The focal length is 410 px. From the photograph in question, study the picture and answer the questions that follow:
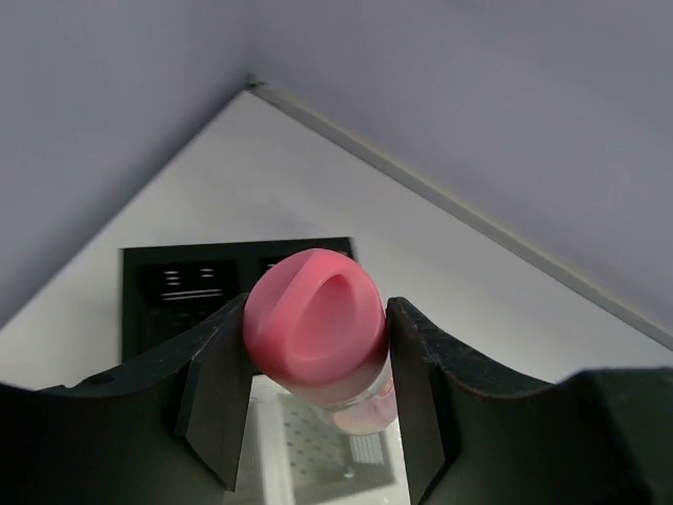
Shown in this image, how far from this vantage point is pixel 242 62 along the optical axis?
1.889ft

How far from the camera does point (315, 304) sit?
12.2 centimetres

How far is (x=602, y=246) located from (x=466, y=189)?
0.661 ft

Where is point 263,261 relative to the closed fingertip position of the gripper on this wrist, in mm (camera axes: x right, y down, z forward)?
(-57, -14, 192)

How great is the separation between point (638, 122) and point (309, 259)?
1.518ft

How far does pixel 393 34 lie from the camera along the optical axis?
0.47 m

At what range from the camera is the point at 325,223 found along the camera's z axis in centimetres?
52.3

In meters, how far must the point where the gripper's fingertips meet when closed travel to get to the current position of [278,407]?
0.17

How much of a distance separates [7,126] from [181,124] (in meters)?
0.23

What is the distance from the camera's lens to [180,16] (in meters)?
0.41

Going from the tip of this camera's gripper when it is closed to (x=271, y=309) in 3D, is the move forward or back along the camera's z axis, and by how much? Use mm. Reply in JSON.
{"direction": "back", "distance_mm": 32}

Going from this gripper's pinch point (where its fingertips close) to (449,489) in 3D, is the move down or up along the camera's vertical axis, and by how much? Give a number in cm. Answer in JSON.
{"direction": "down", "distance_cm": 2.7}

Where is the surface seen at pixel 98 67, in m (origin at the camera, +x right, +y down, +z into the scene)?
(-0.205, -0.162, 0.345)

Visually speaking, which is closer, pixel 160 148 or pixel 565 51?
pixel 565 51

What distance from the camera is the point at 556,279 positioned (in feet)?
1.96

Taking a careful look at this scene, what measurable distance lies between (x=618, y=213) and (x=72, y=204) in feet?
2.08

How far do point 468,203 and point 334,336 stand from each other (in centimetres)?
54.6

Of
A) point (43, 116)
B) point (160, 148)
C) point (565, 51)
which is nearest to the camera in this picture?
point (43, 116)

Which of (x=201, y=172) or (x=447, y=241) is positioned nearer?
(x=201, y=172)

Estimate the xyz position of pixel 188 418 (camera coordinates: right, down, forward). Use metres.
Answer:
(-0.031, 0.032, 0.083)

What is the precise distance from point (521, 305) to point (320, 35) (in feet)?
1.44

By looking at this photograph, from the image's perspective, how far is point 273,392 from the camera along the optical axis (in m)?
0.30

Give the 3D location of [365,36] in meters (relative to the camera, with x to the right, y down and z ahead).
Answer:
(0.031, -0.268, 0.493)

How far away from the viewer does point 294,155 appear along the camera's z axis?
557 mm

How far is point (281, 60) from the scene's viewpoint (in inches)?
22.63

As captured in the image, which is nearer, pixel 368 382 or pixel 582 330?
pixel 368 382

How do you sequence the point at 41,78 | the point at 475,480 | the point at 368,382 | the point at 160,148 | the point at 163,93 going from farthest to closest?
the point at 160,148 > the point at 163,93 > the point at 41,78 > the point at 368,382 > the point at 475,480
